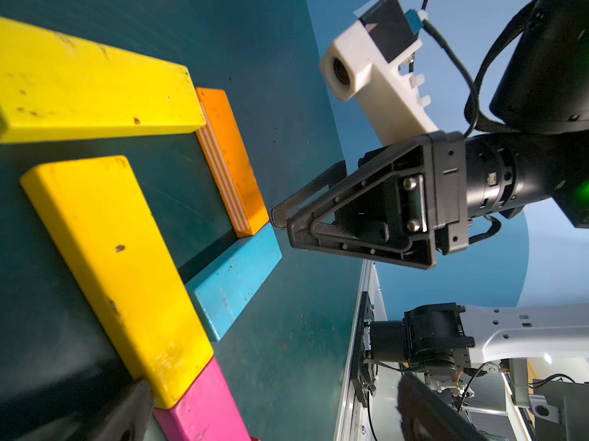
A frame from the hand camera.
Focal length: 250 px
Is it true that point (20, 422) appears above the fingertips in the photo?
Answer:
No.
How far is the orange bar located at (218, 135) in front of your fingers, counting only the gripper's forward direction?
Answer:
9.0 centimeters more.
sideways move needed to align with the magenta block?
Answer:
3.1 centimeters to the left.
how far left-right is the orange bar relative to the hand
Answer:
Roughly 3.3 centimeters to the left.
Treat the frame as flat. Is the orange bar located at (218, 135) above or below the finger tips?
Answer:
The orange bar located at (218, 135) appears above the finger tips in the frame.
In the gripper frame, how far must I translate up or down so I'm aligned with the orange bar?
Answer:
7.1 centimeters up relative to the gripper axis.
